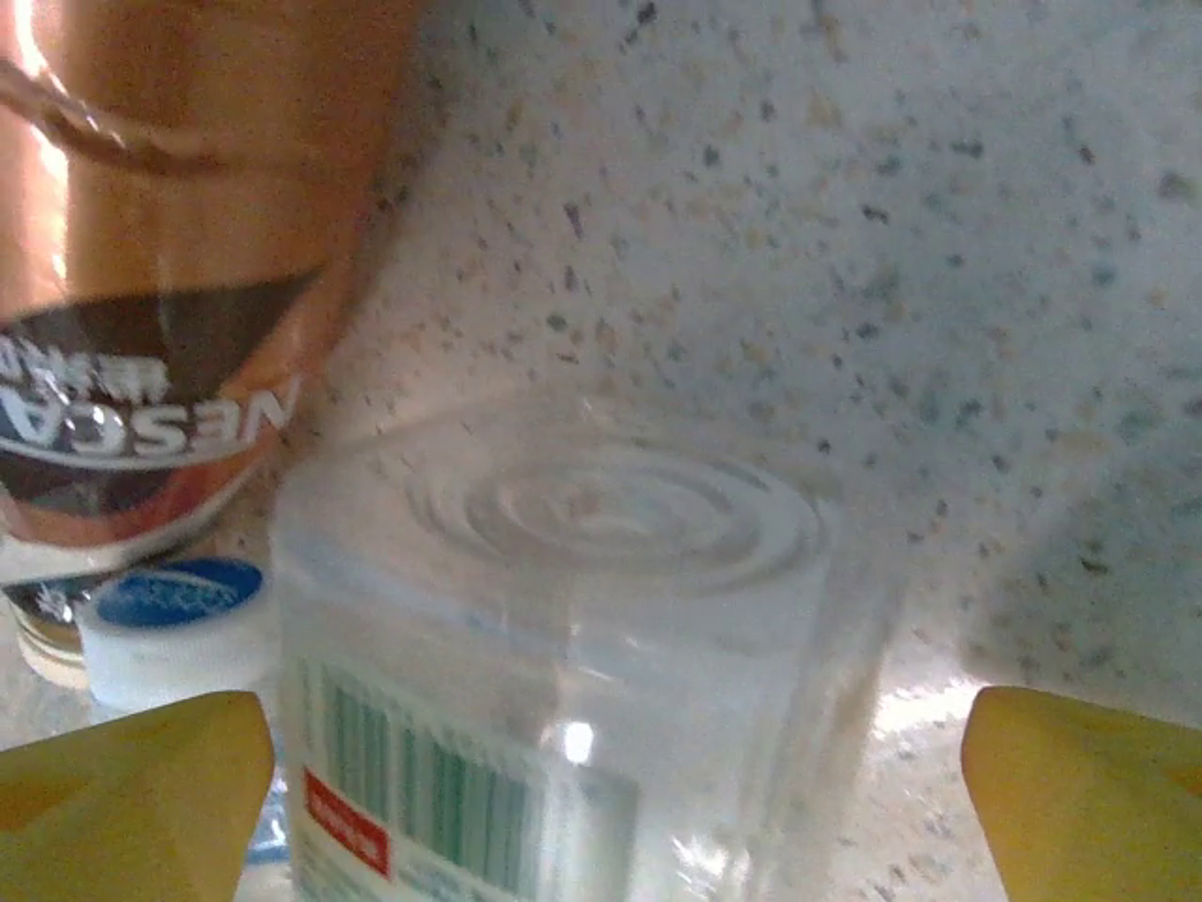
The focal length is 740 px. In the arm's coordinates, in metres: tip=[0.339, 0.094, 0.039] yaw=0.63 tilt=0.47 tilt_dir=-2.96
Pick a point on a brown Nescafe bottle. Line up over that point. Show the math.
Brown Nescafe bottle: pixel (190, 141)
Spot straight below the gripper: (670, 656)
Error right in the image ≈ -0.037 m
Error up in the image ≈ 0.070 m
Image right, in the arm's axes = (cos(yaw), sin(yaw)) = (cos(0.63), sin(0.63)) = (0.808, 0.589)
Image up, in the arm's axes = (-sin(yaw), cos(yaw)) = (-0.589, 0.808)
Move = error right × image right + error up × image up = -0.037 × (0.808, 0.589) + 0.070 × (-0.589, 0.808) = (-0.071, 0.035) m
Target = tip + move = (0.339, 0.094) + (-0.071, 0.035) = (0.268, 0.129) m
Length of the move = √((-0.071)² + 0.035²) = 0.079 m
Lined up before the move (within 0.02 m)? 0.079 ≥ 0.02, so no
